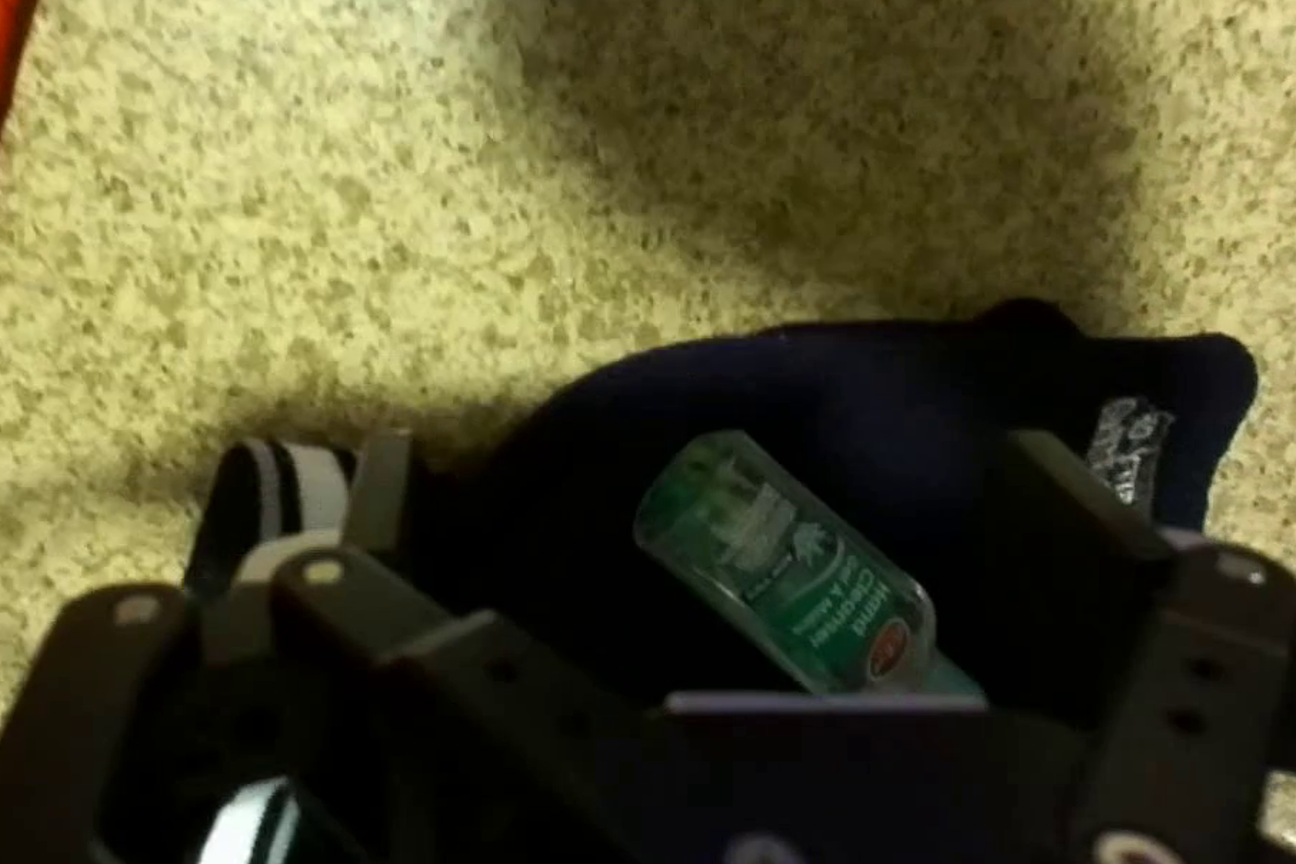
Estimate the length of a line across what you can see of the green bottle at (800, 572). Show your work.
Real size ~ 3.9 cm
Endpoints: (744, 638), (845, 522)
Size in the image = sqrt((845 - 744)**2 + (638 - 522)**2) = 154 px
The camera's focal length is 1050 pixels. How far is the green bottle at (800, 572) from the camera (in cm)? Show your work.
Distance = focal length * real size / size in the image = 1050 * 3.9 / 154 = 26.6 cm
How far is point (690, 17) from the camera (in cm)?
26.9
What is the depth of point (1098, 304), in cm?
29.9
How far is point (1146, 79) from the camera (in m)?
0.283
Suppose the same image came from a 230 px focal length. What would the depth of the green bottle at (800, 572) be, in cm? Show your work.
Distance = focal length * real size / size in the image = 230 * 3.9 / 154 = 5.8 cm
